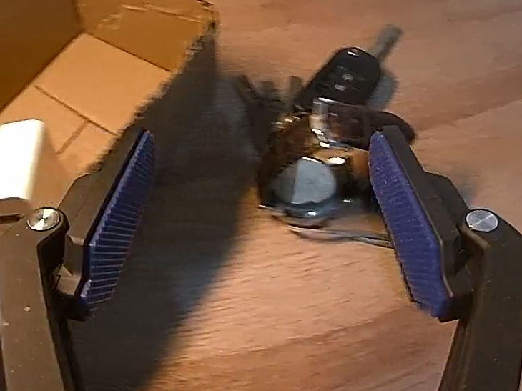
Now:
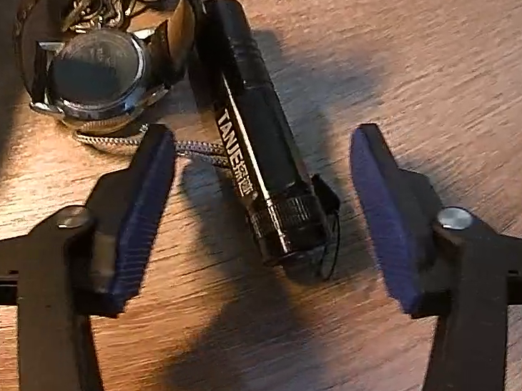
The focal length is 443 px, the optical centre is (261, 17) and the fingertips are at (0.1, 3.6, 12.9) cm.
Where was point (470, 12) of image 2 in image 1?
out of view
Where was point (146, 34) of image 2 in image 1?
[336, 163]
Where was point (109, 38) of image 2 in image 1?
[311, 165]
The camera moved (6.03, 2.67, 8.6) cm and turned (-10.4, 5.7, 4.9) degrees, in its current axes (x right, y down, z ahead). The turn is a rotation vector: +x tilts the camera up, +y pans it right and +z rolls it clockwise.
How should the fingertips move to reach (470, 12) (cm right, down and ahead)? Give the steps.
In image 1: out of view, so can't triangulate
Depth by eye ≈ 17.3 cm
Right of the camera ≈ 8.9 cm
Down from the camera ≈ -0.2 cm
From the fingertips = (right, down, depth) − fingertips = (8.9, -0.2, 17.3) − (0.1, 3.6, 12.9) = (8.8, -3.8, 4.4) cm
Between the fingers? no
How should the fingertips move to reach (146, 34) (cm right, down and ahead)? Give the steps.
In image 1: (336, 163)
Lens distortion: small
With the camera's turn undone = (336, 163) rotated by (10.4, -5.7, -4.9) degrees = (297, 72)
Parallax in x = 297 − 146 = 151 px
Pixels from centre = 297 − 261 = 36 px
Depth = (focal length × move right − pixels from centre × move ahead) ÷ parallax = (443 × 6.03 − 36 × 8.6) ÷ 151 = (2671.29 − 309.6) ÷ 151 = 2361.69 ÷ 151 = 15.6 cm
Right of the camera = (x − centre x) × depth ÷ focal length = (146 − 261) × 15.6 ÷ 443 = -4.0 cm
Down from the camera = (y − centre y) × depth ÷ focal length = (34 − 17) × 15.6 ÷ 443 = 0.6 cm
From the fingertips = (right, down, depth) − fingertips = (-4.0, 0.6, 15.6) − (0.1, 3.6, 12.9) = (-4.1, -3.0, 2.7) cm
Between the fingers? no
